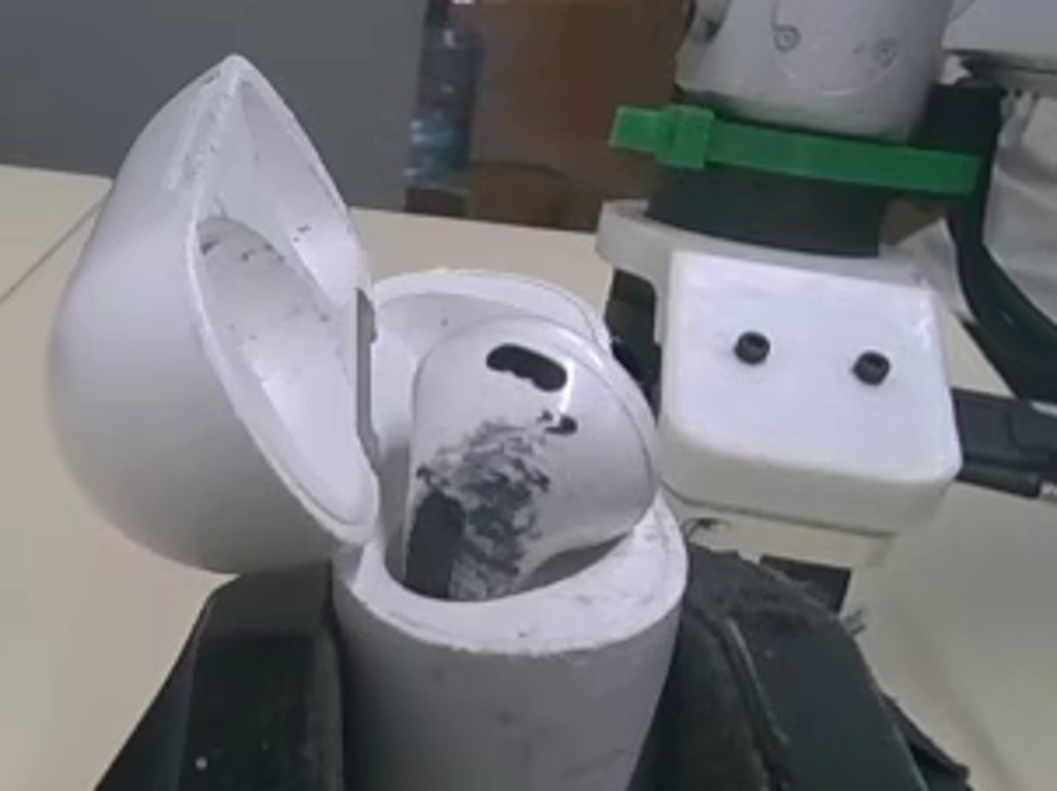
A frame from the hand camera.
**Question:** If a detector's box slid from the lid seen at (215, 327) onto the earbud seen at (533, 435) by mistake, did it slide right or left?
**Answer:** right

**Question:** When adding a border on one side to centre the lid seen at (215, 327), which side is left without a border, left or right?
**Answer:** right

